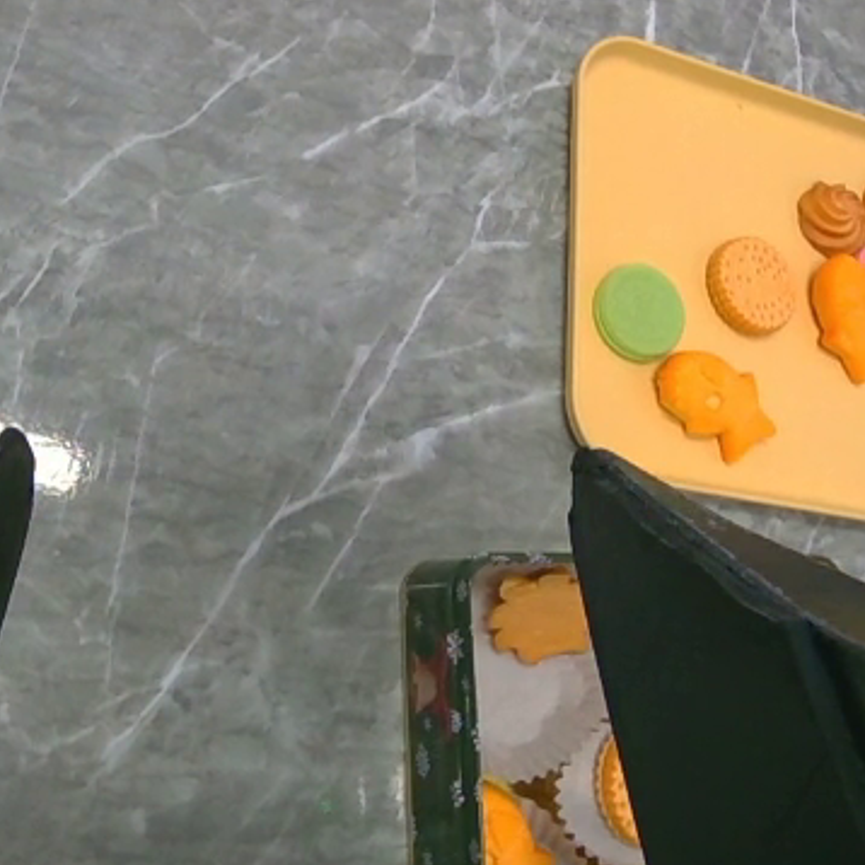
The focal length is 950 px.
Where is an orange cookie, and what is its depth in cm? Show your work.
Position in the image: (750, 279)
Endpoints: (750, 237), (750, 334)
Size in the image = 334 - 237 = 97 px
Actual size ~ 4.9 cm
Distance = focal length * actual size / size in the image = 950 * 4.9 / 97 = 48.0 cm
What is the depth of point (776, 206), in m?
0.49
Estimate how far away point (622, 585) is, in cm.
12.3
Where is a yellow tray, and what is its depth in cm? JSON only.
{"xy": [694, 153], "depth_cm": 47.7}
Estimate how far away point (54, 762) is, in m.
0.31
